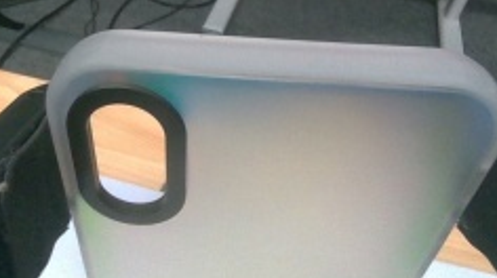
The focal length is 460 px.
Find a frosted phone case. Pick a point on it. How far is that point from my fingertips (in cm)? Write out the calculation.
Where the fingertips would meet: at (245, 108), depth ≈ 11.2 cm
Frosted phone case: at (279, 199), depth ≈ 7.5 cm
Forward = object depth - fingertip depth = 7.5 - 11.2 = -3.7 cm
Right of the fingertips ≈ 0.2 cm
Down from the fingertips ≈ 1.3 cm
Total distance = sqrt(forward^2 + right^2 + down^2) = sqrt((-3.7)^2 + 0.2^2 + 1.3^2) = 3.9 cm
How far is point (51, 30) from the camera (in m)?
1.472
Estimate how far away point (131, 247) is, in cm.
8.3
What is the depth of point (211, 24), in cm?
148.4
